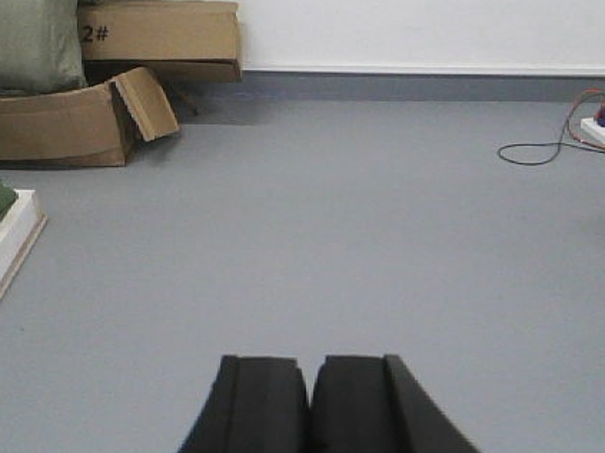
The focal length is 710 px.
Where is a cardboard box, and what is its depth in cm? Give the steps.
Position in the image: (185, 39)
Edge pixels: (160, 2), (160, 76)
Size in the image = 76 − 2 = 74 px
Physical size ≈ 23.9 cm
Depth = focal length × physical size / size in the image = 710 × 23.9 / 74 = 229.3 cm
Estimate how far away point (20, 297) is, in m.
1.593
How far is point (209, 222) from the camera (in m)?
1.887
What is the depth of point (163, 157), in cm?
221.0
